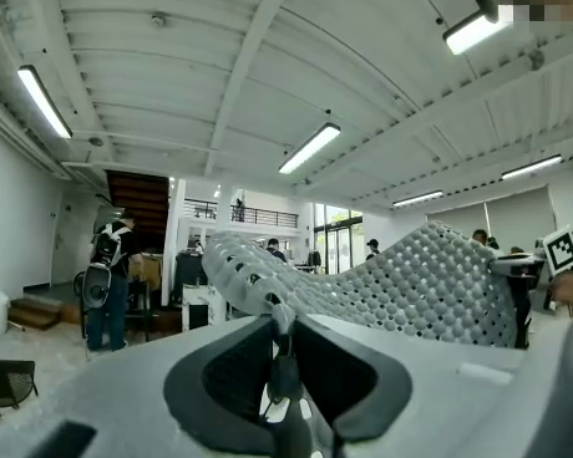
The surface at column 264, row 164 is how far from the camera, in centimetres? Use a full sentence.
Along the camera's viewing axis, the surface at column 264, row 164 is 308.8 cm out.
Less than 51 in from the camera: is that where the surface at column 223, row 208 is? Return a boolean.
false
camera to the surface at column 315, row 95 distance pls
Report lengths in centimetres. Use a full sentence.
The camera sees the surface at column 315, row 95 at a depth of 165.3 cm.
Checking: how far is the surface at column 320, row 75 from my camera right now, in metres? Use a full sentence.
In this image, the depth of the surface at column 320, row 75 is roughly 1.412 m.
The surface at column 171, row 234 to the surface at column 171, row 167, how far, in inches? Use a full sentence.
The surface at column 171, row 234 and the surface at column 171, row 167 are 44.7 in apart.
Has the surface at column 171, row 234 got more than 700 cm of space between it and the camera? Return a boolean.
false
